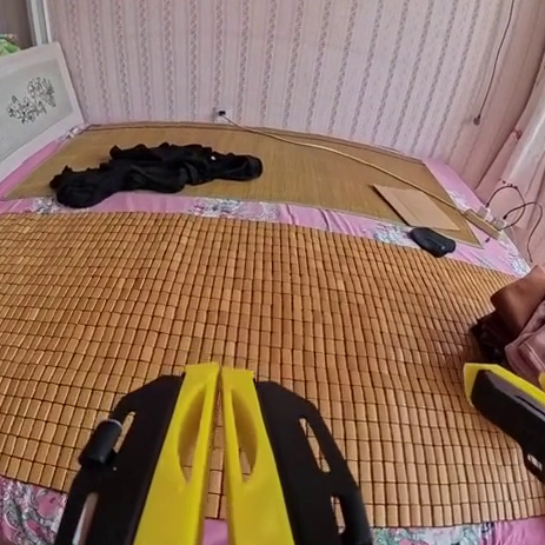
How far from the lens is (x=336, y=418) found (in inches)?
27.76

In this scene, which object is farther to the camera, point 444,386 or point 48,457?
point 444,386

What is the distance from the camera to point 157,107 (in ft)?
7.220

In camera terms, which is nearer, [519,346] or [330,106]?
[519,346]

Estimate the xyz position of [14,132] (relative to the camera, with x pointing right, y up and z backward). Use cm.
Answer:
(-132.2, 86.6, -141.4)

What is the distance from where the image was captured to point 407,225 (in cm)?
149.9

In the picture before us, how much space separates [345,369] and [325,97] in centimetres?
201.4

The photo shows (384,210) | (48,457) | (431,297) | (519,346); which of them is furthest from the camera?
(384,210)

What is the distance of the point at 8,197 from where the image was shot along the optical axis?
1.299 meters

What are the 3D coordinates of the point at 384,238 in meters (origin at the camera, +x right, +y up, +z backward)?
(0.460, 0.153, -1.364)

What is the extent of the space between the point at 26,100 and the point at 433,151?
2.721m

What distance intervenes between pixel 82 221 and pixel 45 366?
0.682 metres

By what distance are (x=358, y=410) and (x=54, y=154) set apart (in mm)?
2059

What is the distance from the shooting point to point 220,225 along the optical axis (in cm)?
123.6

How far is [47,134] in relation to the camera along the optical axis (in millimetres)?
1737

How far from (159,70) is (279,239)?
1.705 metres

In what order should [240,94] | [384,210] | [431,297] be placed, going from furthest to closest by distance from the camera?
[240,94] > [384,210] > [431,297]

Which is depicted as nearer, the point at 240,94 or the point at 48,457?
the point at 48,457

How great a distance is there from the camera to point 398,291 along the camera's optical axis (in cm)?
111.2

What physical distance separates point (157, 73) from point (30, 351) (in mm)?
2085

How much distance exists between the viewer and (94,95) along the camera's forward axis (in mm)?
2078

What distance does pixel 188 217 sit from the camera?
4.112 ft

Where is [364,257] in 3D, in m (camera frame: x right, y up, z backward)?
(0.337, 0.065, -1.224)
